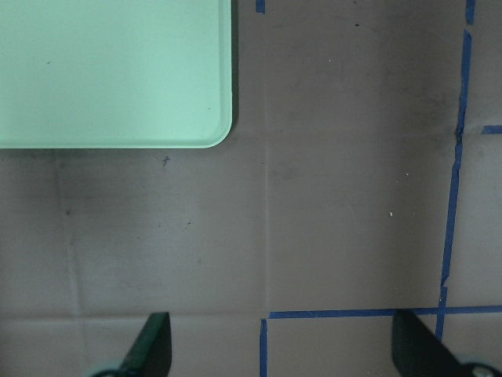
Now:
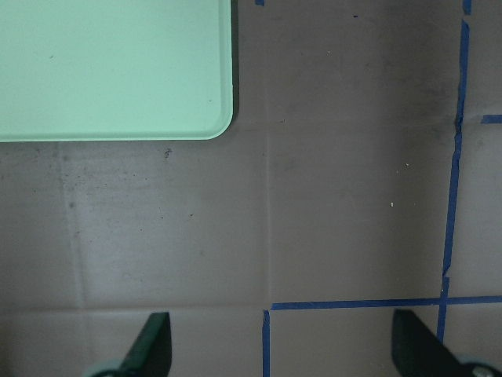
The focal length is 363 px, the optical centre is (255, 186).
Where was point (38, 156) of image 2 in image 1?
[34, 163]
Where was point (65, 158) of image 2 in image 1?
[62, 165]
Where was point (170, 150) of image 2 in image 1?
[168, 158]
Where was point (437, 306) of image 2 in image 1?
[435, 316]
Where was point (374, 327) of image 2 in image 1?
[372, 336]
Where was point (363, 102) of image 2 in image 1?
[364, 111]
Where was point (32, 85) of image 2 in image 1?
[28, 91]
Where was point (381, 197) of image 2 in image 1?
[380, 207]
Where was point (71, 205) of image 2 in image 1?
[68, 212]
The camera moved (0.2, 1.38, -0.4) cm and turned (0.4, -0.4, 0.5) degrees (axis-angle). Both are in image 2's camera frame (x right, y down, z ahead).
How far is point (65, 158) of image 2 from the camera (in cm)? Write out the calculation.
Same point in image 1: (62, 165)
Lens distortion: small
Corrected for the turn = (62, 165) rotated by (-0.4, 0.4, -0.5) degrees = (65, 169)
Disparity in y = 169 - 158 = 11 px
Pixels from centre = 169 - 186 = -17 px
Depth = (focal length * move down - pixels from centre * move ahead) / disparity = (363 * 1.38 - (-17) * (-0.4)) / 11 = (500.94 - 6.8) / 11 = 494.14 / 11 = 44.9 cm
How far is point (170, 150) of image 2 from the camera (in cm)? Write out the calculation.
Same point in image 1: (168, 158)
Lens distortion: small
Corrected for the turn = (168, 158) rotated by (-0.4, 0.4, -0.5) degrees = (170, 161)
Disparity in y = 161 - 150 = 11 px
Pixels from centre = 161 - 186 = -25 px
Depth = (focal length * move down - pixels from centre * move ahead) / disparity = (363 * 1.38 - (-25) * (-0.4)) / 11 = (500.94 - 10) / 11 = 490.94 / 11 = 44.6 cm
